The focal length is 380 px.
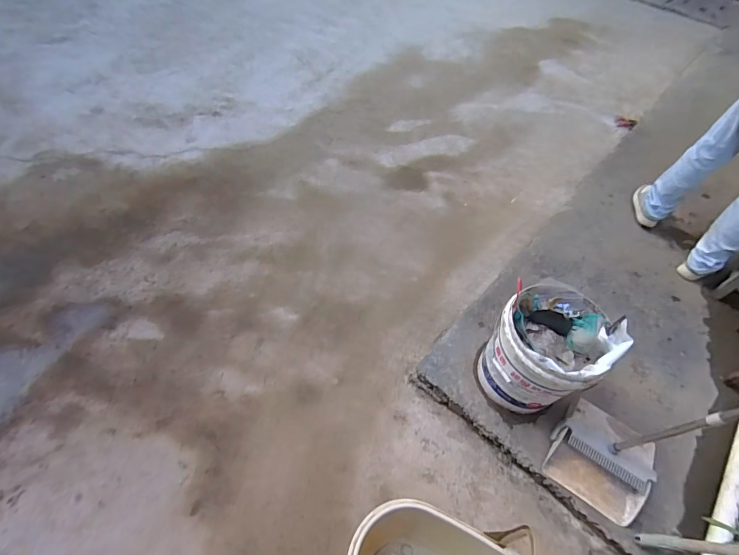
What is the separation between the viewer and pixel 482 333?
1333mm

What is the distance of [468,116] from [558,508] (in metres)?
2.118

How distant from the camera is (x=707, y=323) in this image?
58.56 inches

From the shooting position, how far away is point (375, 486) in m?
1.093

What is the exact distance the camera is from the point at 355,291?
148.7 centimetres

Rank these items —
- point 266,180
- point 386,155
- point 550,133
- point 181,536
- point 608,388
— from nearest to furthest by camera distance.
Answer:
point 181,536 < point 608,388 < point 266,180 < point 386,155 < point 550,133

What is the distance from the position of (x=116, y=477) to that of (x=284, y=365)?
1.777 ft

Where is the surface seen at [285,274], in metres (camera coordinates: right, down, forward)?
(-0.329, -0.013, 1.507)

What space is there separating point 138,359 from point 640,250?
2.080m

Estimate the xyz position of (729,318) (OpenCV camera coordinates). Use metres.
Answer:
(1.391, 0.157, 1.476)

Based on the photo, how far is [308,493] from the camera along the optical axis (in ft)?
3.522

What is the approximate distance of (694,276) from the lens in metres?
1.595

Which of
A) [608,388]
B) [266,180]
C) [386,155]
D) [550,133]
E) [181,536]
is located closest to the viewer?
[181,536]

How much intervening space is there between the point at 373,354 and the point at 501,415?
0.449 metres

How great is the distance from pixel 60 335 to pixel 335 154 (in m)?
1.389

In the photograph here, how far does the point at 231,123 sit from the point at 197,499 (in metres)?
1.768

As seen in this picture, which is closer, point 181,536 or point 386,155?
point 181,536

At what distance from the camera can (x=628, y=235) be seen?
177.3 centimetres

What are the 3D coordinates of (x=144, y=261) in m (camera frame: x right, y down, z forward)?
(-0.852, -0.060, 1.448)

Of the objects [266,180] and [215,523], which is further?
[266,180]

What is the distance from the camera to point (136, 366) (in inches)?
48.61

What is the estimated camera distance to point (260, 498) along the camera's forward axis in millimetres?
1048

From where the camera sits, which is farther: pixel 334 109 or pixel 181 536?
pixel 334 109
